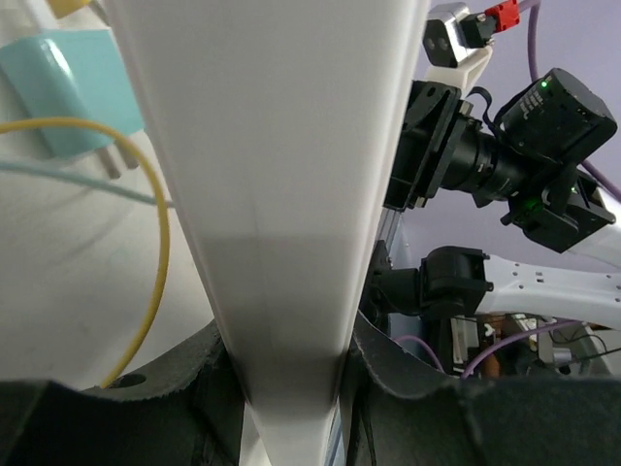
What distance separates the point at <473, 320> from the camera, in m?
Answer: 1.437 metres
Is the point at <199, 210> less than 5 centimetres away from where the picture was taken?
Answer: nope
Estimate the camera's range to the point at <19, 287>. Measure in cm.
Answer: 14.1 centimetres
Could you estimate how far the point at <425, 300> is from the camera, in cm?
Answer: 49.3 centimetres
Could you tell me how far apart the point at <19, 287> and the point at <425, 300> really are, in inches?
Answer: 17.3 inches
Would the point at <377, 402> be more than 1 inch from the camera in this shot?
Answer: yep
